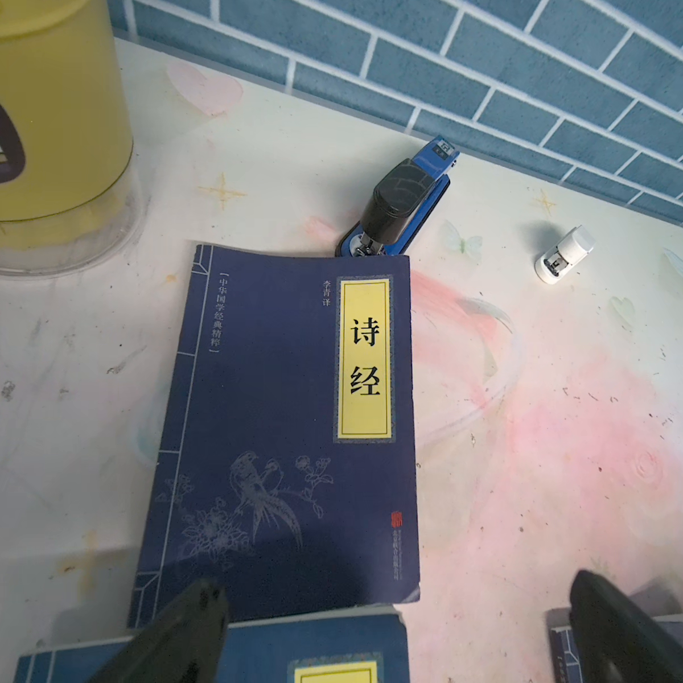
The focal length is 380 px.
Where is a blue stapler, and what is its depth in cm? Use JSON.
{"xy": [407, 193], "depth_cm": 24.2}
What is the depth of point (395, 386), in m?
0.22
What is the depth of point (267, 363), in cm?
21.3
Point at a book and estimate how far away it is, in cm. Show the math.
Pixel: (282, 510)
Endpoints: (162, 435), (414, 450)
Size in pixels = sqrt((414 - 162)^2 + (450 - 435)^2) = 252 px
Physical size: about 12.6 cm
Distance = focal length * physical size / size in pixels = 380 * 12.6 / 252 = 19.0 cm
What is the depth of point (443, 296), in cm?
29.9
